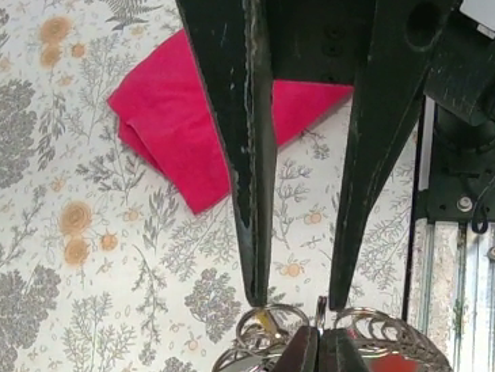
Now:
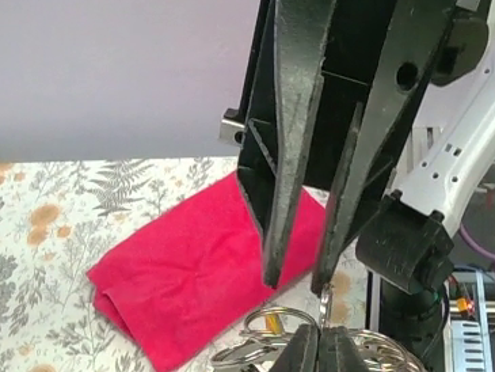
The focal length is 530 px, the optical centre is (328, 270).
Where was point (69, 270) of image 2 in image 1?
[90, 97]
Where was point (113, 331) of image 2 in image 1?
[143, 166]
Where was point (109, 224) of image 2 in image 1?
[126, 40]
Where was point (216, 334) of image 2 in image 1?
hidden
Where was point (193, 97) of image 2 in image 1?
out of view
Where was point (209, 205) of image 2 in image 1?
hidden
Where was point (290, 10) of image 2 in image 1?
moved
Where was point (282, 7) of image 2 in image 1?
moved
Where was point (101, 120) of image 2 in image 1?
out of view
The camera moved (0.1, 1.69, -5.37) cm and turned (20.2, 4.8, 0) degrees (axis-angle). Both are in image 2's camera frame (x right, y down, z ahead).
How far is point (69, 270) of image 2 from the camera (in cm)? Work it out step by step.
Same point in image 1: (90, 97)
Lens distortion: small
Without the rotation = (90, 97) rotated by (-20.2, -4.8, 0) degrees = (48, 287)
Shift in x = 48 - 69 = -21 px
Pixels from centre = 48 - 328 = -280 px
Depth = (focal length · move right - pixels from centre · move ahead) / shift = (530 · 0.1 - (-280) · (-5.37)) / (-21) = (53 - 1503.6) / (-21) = -1450.6 / (-21) = 69.1 cm
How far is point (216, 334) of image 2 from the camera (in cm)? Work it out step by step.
Same point in image 1: hidden, so can't triangulate
Estimated depth ≈ 60.1 cm
